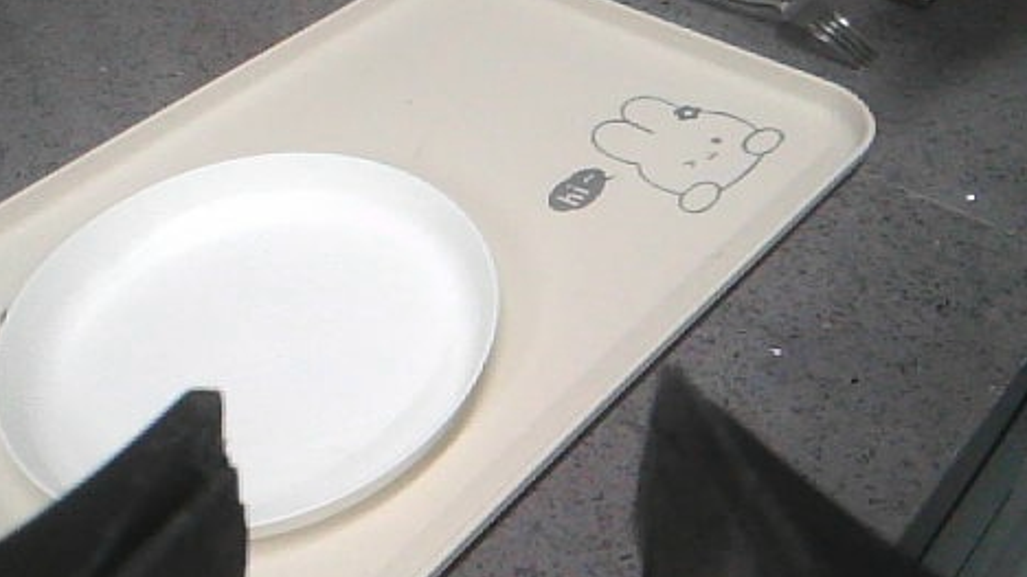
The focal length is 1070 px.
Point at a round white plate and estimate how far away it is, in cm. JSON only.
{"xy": [312, 286], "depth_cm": 42.5}
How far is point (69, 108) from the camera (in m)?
0.550
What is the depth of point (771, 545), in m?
0.087
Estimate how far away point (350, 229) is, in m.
0.448
